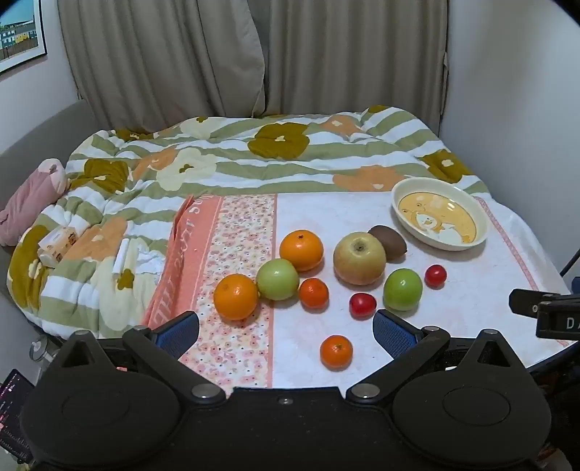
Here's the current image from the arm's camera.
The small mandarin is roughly 36 mm across.
